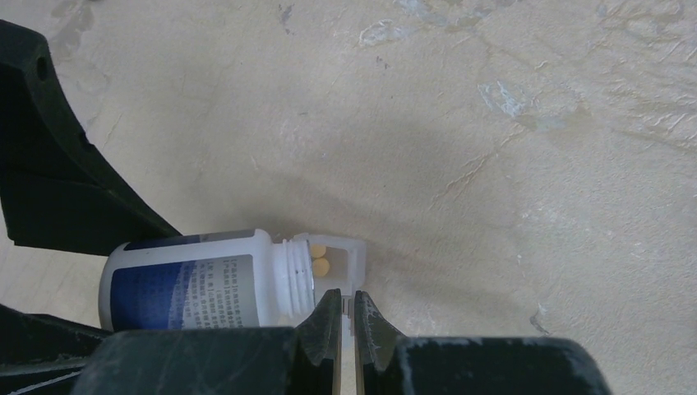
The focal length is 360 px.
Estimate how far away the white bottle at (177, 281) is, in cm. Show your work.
True size ≈ 8.4 cm
Endpoints: (100, 285), (312, 275)
Size in pixels = √((312 - 100)² + (285 - 275)²) = 212 px
Distance from the camera = focal length × true size / size in pixels = 360 × 8.4 / 212 = 14.3 cm
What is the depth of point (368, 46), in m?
0.205
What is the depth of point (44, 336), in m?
0.105
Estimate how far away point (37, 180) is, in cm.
13.4
